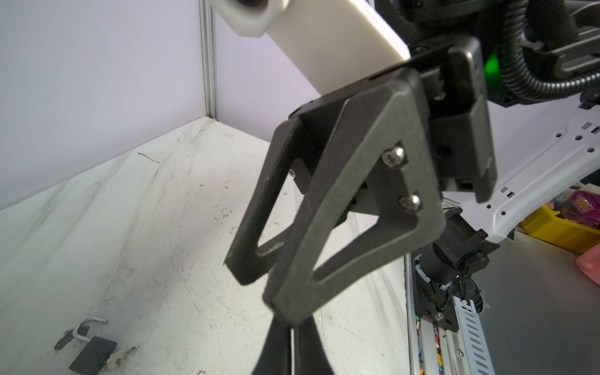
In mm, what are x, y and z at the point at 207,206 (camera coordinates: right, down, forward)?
(-191, 43, 460)

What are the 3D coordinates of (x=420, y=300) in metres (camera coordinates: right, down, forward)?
(0.233, 0.201, 0.390)

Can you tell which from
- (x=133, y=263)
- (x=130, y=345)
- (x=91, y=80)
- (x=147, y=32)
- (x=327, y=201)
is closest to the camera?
(x=327, y=201)

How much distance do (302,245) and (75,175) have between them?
63.1 cm

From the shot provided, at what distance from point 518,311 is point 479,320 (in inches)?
4.25

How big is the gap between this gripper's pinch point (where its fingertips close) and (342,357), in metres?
0.291

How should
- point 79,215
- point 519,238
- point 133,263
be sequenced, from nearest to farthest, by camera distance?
point 133,263 < point 79,215 < point 519,238

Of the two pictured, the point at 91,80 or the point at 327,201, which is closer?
the point at 327,201

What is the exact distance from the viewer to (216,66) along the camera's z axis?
706mm

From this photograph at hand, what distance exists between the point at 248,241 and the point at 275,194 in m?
0.024

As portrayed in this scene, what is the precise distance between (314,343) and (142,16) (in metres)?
0.680

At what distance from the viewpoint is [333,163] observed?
7.4 centimetres

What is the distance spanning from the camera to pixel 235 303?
1.086 ft

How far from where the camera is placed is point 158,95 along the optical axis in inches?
23.26

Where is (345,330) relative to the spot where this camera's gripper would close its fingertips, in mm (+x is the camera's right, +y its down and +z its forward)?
(82, 165, 241)

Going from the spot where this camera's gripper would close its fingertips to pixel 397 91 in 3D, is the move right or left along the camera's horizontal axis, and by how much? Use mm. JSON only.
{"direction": "right", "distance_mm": 35}

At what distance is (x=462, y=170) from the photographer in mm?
91

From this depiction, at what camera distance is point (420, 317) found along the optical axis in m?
0.374

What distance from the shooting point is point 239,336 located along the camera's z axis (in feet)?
0.987

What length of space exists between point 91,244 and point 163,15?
20.41 inches

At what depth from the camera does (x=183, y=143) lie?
1.997ft

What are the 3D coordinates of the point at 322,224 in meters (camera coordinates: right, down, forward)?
(0.009, 0.012, 0.071)

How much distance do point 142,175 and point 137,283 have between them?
254mm

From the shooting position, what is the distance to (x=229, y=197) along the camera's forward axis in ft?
1.616

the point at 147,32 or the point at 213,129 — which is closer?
the point at 147,32

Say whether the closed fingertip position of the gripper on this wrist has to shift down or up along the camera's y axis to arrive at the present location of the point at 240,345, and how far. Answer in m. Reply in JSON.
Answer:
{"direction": "down", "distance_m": 0.158}

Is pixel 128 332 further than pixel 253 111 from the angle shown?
No
